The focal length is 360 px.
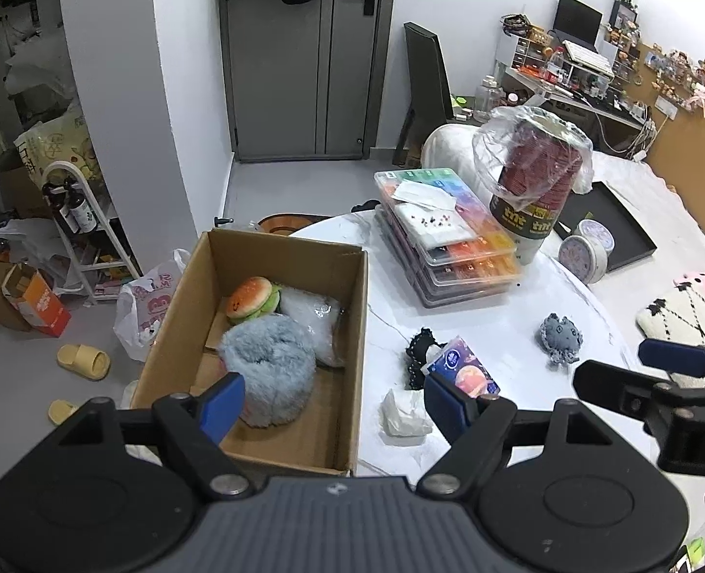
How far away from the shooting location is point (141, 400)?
0.704 ft

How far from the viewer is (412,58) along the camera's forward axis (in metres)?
1.439

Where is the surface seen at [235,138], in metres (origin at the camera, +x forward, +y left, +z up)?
(1.779, 0.628, 0.804)

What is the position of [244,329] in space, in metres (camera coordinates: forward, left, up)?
(0.294, 0.091, -0.036)

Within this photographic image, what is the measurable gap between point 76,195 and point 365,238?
0.893m

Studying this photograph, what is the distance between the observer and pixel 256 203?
1.642 m

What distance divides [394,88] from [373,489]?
1.959 m

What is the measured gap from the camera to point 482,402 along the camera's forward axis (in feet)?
0.326

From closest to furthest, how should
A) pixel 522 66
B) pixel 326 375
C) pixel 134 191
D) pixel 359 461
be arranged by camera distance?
pixel 359 461
pixel 326 375
pixel 134 191
pixel 522 66

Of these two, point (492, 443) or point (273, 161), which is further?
point (273, 161)

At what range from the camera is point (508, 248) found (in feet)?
1.369

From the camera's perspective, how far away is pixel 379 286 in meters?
0.438

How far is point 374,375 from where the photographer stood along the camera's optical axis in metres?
0.359

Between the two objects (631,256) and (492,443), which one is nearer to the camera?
(492,443)

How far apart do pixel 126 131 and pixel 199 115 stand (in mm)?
388

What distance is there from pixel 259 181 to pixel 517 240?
1.557 metres

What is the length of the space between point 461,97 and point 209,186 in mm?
1328

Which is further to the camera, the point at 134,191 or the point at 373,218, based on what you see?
the point at 134,191

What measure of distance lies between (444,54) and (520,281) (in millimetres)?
1624

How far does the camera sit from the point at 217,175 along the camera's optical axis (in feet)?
4.679

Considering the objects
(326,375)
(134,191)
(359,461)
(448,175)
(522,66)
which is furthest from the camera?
(522,66)

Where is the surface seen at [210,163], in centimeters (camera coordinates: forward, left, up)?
(128.7, 55.3, 48.7)

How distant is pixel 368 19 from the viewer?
1377 mm
